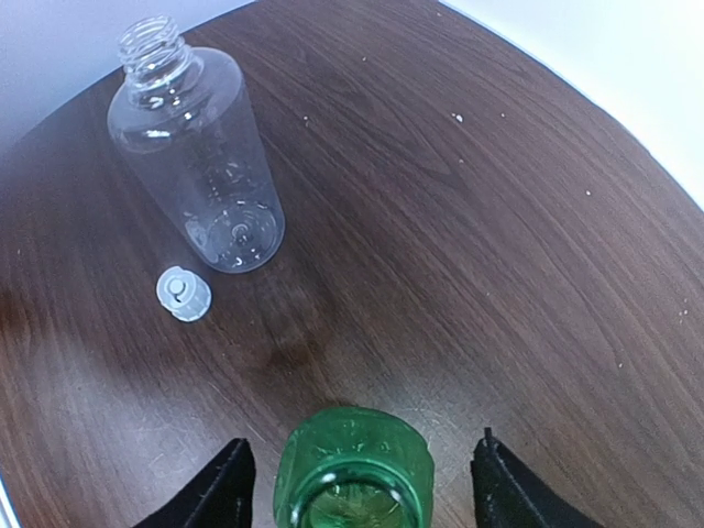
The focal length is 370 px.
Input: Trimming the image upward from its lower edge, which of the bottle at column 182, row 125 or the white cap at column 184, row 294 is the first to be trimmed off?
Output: The white cap
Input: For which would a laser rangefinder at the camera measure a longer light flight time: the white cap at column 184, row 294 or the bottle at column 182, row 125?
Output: The white cap
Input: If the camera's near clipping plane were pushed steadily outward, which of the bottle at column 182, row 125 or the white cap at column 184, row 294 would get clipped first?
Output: The bottle
